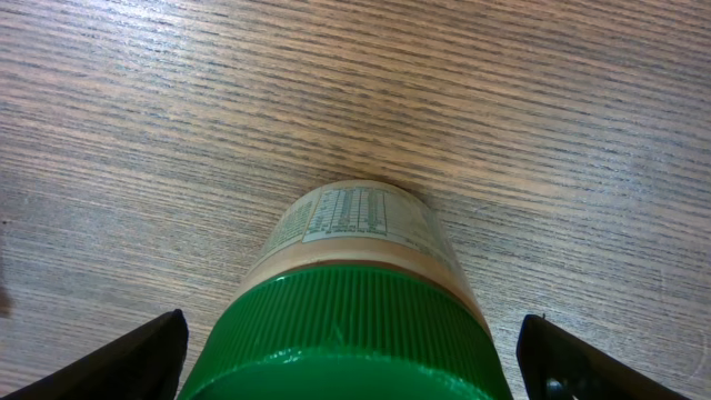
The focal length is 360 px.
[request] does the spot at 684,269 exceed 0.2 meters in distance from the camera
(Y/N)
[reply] N
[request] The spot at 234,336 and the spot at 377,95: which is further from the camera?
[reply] the spot at 377,95
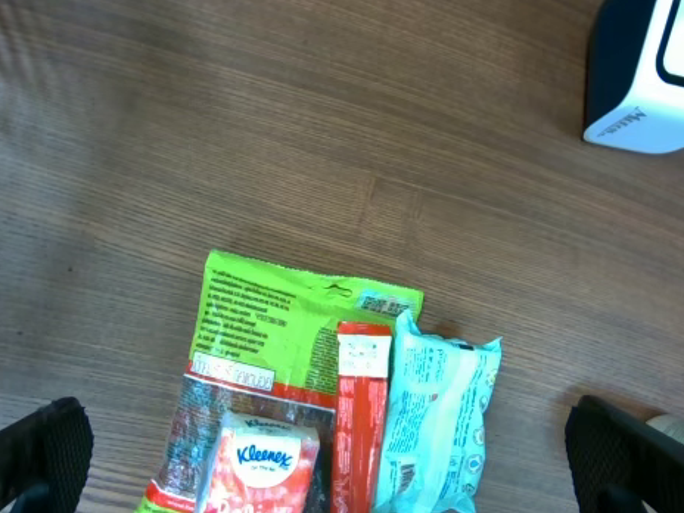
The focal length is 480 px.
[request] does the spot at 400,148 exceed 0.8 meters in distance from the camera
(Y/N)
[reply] N
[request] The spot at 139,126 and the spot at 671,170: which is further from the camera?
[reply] the spot at 671,170
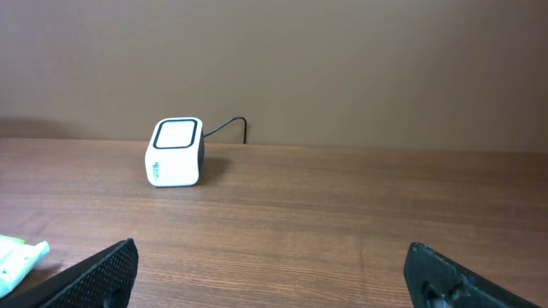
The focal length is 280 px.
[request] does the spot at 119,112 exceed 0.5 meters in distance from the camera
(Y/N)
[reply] Y
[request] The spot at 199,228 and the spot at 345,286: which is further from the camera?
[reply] the spot at 199,228
